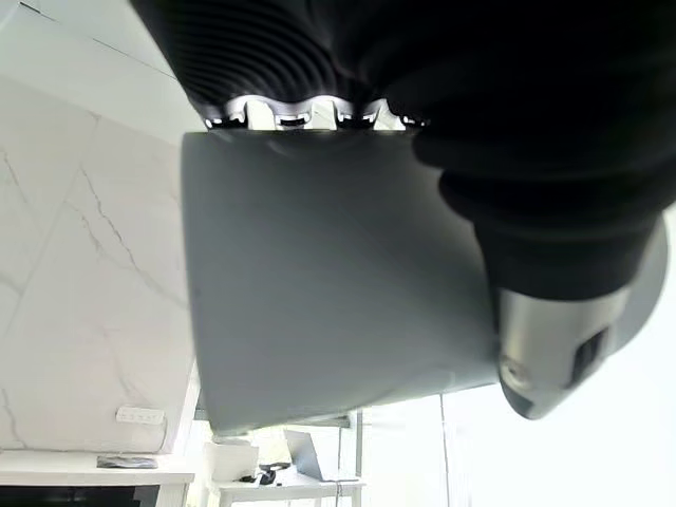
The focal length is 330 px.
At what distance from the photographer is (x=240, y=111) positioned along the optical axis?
0.315 feet

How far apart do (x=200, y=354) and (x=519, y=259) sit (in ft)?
0.236

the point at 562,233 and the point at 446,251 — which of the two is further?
the point at 446,251

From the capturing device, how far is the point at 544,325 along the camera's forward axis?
6.8 cm

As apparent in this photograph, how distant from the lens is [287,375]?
80 mm

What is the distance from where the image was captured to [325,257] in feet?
0.268

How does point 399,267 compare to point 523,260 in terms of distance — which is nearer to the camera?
point 523,260

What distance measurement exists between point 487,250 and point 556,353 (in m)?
0.027

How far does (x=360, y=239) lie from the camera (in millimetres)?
84

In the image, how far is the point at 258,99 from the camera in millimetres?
91

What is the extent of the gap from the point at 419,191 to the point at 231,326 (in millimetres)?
59

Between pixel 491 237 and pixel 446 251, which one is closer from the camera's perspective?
pixel 491 237

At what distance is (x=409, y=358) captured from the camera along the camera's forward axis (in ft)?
0.274

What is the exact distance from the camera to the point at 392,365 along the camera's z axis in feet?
0.273

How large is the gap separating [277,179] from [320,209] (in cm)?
1.3

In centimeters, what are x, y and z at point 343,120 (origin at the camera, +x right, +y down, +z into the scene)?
(0.0, -4.8, 10.5)

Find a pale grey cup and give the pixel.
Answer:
[338, 275]

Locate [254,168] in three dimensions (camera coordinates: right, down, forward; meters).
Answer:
(-0.023, -0.026, 0.084)
